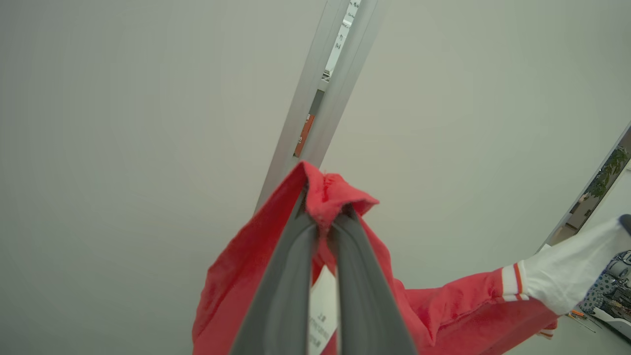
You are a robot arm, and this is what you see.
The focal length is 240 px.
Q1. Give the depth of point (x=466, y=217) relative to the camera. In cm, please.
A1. 57.9

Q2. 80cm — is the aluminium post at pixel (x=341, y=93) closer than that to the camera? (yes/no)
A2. yes

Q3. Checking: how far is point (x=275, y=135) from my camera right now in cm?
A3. 36.4

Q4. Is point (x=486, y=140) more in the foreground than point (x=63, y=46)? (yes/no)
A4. no

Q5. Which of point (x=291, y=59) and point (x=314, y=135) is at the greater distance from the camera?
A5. point (x=314, y=135)

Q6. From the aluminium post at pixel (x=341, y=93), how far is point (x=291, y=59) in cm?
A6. 9.1

